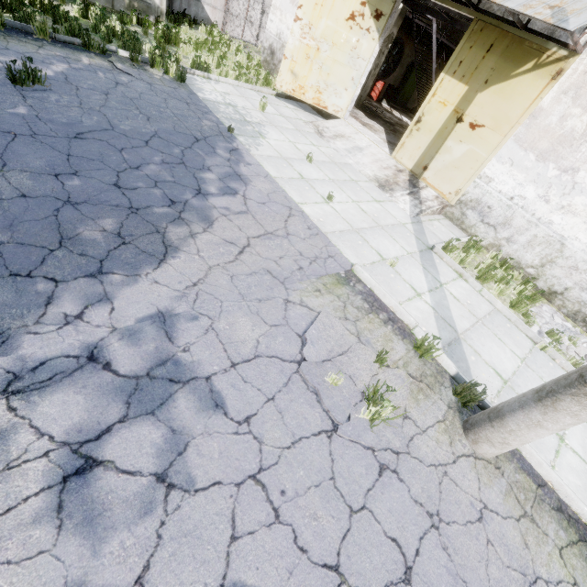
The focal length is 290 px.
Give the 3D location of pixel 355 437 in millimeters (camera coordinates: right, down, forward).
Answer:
(667, 1555, 3160)

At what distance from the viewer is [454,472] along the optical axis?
3.39 meters

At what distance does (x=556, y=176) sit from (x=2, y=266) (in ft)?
35.4

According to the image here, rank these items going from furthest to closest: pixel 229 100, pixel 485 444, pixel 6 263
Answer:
pixel 229 100 > pixel 485 444 > pixel 6 263

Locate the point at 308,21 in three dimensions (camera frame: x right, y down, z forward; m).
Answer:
(0.49, -8.81, 9.51)

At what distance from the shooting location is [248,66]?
12.6 m

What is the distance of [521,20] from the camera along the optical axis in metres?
6.88

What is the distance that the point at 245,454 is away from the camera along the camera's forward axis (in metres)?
2.71

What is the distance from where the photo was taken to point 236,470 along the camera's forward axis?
2.59 m

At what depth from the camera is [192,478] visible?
244 cm

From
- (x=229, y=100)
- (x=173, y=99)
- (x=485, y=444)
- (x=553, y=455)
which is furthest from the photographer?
(x=229, y=100)

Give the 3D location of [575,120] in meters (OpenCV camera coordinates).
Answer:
(6.60, -4.05, 6.87)

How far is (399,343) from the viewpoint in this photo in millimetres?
4418

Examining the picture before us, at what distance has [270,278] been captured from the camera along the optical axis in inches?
175

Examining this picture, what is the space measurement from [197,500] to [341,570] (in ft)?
4.31

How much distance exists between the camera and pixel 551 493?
3.71m

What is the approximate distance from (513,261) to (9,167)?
10742 mm

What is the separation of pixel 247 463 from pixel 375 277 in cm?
395

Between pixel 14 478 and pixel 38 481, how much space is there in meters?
0.15

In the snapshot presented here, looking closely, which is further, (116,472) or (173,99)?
(173,99)

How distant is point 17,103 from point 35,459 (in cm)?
600

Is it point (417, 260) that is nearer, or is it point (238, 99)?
point (417, 260)

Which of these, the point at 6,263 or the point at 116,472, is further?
the point at 6,263
